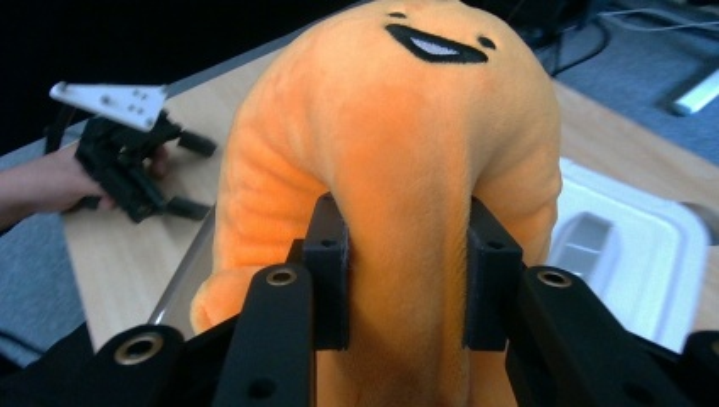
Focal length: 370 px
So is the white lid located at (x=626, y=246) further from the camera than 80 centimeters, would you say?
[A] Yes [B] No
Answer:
[B] No
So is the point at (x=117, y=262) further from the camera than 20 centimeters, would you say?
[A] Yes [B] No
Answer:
[A] Yes
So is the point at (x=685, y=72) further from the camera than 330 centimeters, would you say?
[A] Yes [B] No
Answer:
[B] No
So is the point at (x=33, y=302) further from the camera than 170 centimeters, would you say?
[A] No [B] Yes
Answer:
[A] No
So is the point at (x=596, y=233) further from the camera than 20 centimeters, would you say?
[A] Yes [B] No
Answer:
[A] Yes
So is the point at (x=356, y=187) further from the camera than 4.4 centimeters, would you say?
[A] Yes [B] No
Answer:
[A] Yes
